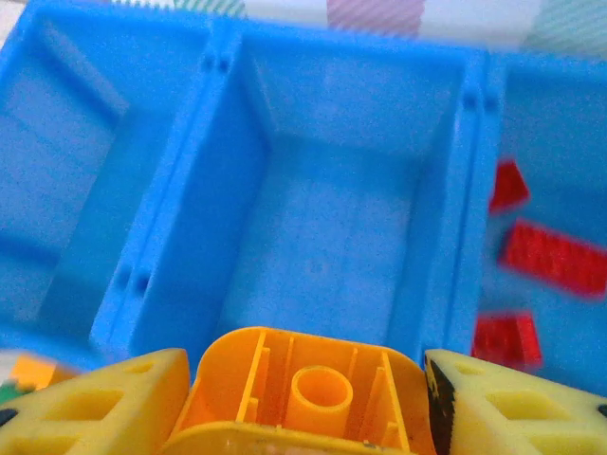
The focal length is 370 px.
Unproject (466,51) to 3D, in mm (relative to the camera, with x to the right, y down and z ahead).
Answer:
(92, -97, 203)

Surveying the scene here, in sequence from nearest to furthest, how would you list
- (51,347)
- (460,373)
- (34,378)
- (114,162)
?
(460,373)
(51,347)
(34,378)
(114,162)

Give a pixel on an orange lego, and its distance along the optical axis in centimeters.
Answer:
[303,389], 8.6 centimeters

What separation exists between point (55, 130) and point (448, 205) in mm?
295

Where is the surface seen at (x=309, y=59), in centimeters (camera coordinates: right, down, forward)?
(0.7, -10.9, 23.9)

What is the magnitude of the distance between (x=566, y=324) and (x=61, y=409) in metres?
0.299

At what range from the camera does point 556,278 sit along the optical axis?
0.822 feet

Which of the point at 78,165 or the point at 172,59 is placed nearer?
the point at 172,59

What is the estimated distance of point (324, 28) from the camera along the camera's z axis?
0.222 meters

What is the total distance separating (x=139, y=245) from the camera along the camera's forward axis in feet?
0.631

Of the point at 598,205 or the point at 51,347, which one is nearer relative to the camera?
the point at 51,347

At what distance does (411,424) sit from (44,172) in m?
0.316

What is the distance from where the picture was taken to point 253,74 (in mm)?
255

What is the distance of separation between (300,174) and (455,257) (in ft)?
0.556

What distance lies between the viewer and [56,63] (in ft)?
0.914

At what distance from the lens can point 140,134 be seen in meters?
0.345

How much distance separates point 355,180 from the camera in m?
0.306

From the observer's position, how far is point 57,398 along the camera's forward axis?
0.221ft
